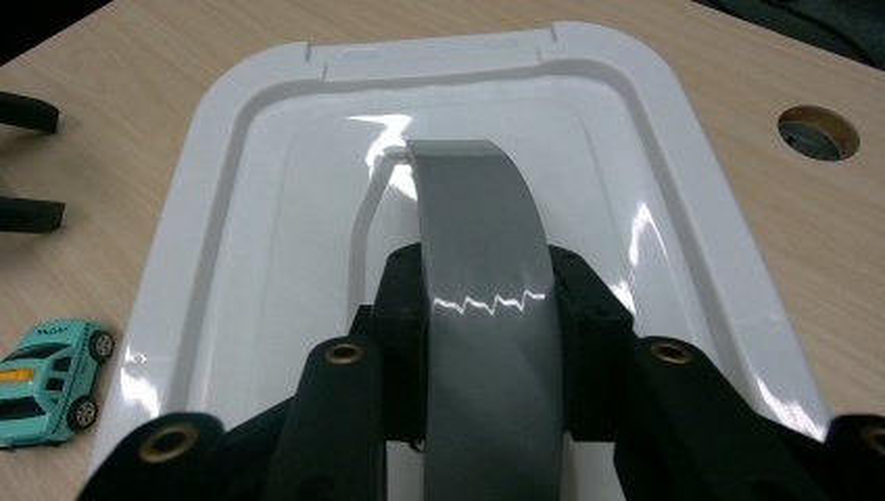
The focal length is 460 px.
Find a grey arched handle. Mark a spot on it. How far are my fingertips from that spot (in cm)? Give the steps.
Where the fingertips would meet: pixel (477, 276), depth ≈ 11.2 cm
Grey arched handle: pixel (481, 259), depth ≈ 8.8 cm
Forward = object depth - fingertip depth = 8.8 - 11.2 = -2.4 cm
Right of the fingertips ≈ -0.1 cm
Down from the fingertips ≈ -0.5 cm
Straight-line distance = √(forward² + right² + down²) = √((-2.4)² + (-0.1)² + (-0.5)²) = 2.5 cm
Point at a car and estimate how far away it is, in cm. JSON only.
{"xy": [51, 383], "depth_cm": 22.7}
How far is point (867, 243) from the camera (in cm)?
26.6
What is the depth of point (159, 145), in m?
0.33
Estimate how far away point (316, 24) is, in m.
0.38
